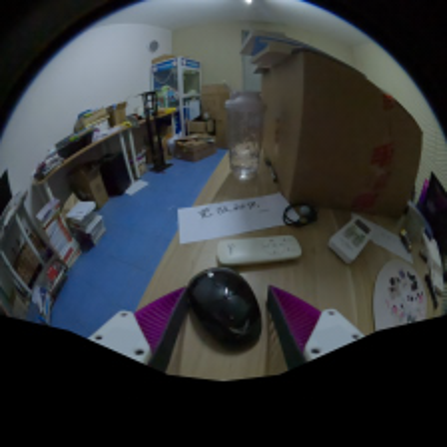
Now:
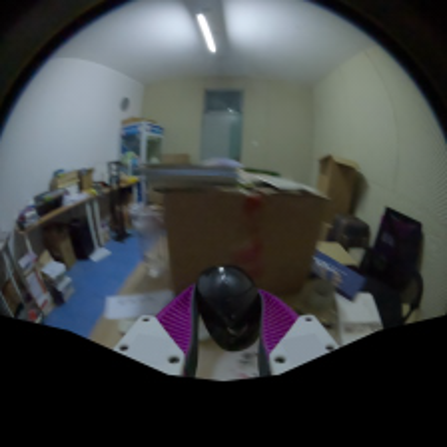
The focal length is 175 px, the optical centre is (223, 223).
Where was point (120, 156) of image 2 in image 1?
[154, 90]
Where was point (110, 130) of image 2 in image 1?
[141, 69]
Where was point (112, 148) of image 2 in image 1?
[144, 84]
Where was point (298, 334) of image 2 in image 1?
on the gripper
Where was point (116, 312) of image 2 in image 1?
[200, 231]
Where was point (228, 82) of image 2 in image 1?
[266, 25]
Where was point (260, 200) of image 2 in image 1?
[392, 102]
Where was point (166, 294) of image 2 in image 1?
[275, 200]
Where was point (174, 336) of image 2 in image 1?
on the gripper
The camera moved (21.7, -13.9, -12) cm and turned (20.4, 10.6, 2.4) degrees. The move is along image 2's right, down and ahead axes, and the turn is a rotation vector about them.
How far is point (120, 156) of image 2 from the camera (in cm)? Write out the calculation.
Same point in image 1: (154, 90)
Lens distortion: too large to triangulate
Estimated depth ≈ 297.3 cm
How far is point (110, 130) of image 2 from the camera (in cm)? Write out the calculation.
Same point in image 1: (141, 69)
Lens distortion: too large to triangulate
Estimated depth ≈ 250.8 cm
